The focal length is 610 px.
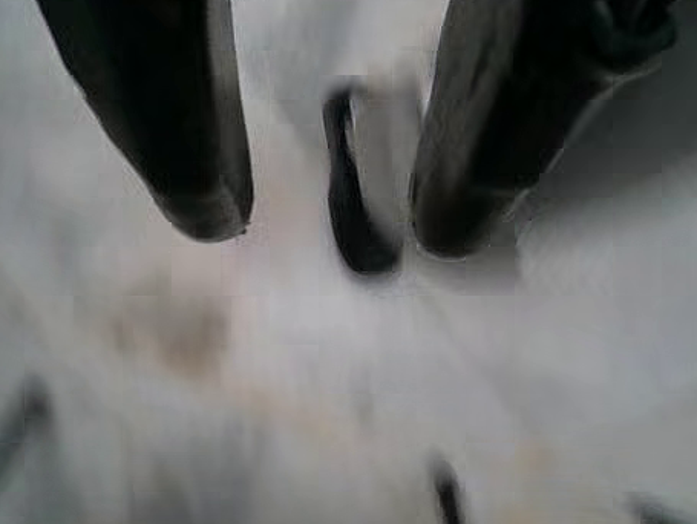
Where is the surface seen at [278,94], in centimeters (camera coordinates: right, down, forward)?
(-6.9, -16.6, 60.6)

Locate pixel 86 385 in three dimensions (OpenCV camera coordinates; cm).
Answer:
(-26.7, 12.6, 60.8)

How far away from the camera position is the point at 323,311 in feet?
2.02

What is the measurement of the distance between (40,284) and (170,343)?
145mm

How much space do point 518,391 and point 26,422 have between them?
1.674 feet

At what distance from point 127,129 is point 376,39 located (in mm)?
585

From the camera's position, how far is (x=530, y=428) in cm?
62.9

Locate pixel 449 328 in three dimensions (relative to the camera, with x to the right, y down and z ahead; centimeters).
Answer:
(10.2, 6.7, 62.4)

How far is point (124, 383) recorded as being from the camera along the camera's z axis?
23.95 inches

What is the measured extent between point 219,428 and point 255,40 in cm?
38.9

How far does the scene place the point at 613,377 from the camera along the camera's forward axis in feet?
2.08

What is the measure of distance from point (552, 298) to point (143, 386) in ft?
1.39

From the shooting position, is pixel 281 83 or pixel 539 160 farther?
pixel 281 83

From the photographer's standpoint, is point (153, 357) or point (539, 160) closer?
point (539, 160)

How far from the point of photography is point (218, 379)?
0.61 meters

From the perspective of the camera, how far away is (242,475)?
62.2 cm

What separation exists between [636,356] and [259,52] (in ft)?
1.60

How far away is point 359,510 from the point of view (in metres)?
0.62

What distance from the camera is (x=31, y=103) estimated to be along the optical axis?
0.59 meters

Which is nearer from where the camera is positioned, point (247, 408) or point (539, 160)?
point (539, 160)

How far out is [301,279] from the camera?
615 millimetres
